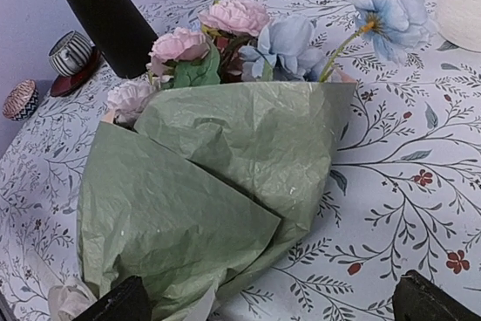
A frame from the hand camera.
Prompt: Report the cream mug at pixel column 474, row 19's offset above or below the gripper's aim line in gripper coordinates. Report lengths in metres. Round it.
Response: 0.10 metres up

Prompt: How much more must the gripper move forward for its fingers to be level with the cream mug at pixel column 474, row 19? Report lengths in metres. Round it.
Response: 0.22 metres

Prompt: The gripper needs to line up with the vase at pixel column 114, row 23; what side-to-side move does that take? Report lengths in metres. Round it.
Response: 0.23 metres left

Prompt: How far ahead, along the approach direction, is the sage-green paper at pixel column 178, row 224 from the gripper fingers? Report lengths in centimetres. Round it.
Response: 8 centimetres

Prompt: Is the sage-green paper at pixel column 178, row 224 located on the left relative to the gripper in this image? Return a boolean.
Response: true

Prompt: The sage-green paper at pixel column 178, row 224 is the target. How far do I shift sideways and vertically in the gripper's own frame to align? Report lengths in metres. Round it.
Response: 0.06 metres left; 0.04 metres down

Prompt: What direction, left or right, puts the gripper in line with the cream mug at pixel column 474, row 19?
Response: right

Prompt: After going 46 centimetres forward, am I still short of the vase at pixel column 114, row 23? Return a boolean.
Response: false

